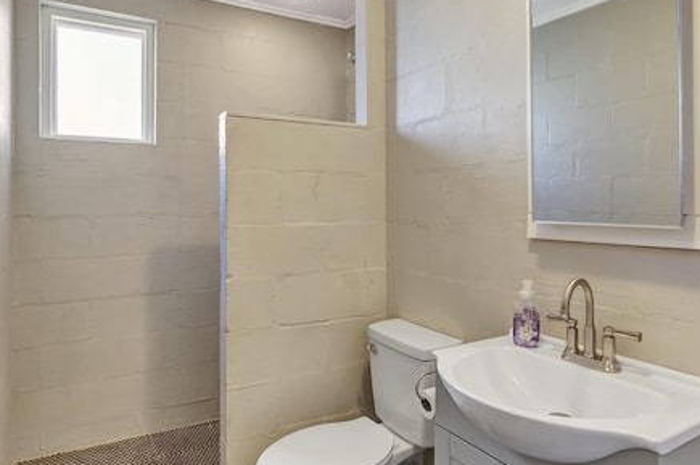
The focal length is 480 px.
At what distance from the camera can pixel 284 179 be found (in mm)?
1961

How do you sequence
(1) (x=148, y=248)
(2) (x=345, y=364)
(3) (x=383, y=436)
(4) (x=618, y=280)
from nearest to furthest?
1. (4) (x=618, y=280)
2. (3) (x=383, y=436)
3. (2) (x=345, y=364)
4. (1) (x=148, y=248)

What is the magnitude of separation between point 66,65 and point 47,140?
42cm

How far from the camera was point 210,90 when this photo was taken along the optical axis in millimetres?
2706

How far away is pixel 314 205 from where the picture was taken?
6.67ft

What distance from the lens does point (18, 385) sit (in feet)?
7.75

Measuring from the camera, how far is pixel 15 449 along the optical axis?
236 centimetres

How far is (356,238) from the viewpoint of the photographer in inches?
84.5

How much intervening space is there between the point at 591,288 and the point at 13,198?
2454 millimetres

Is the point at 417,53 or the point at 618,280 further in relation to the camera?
the point at 417,53

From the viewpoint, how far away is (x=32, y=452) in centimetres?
240

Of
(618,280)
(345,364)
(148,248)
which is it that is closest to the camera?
(618,280)

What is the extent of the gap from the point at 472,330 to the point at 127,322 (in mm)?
1794

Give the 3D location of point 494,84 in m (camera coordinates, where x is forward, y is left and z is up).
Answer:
(1.63, -0.50, 0.51)

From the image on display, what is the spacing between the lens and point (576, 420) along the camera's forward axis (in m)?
0.93

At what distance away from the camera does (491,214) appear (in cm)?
167

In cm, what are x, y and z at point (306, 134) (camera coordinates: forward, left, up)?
(200, 18, 41)

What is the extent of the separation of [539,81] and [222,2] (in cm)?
199

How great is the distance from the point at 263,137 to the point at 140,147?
3.28ft

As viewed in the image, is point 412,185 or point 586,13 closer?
point 586,13

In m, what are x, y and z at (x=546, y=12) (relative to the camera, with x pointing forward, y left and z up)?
(1.42, -0.60, 0.67)

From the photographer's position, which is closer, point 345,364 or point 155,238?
point 345,364

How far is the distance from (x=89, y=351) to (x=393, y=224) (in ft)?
5.45
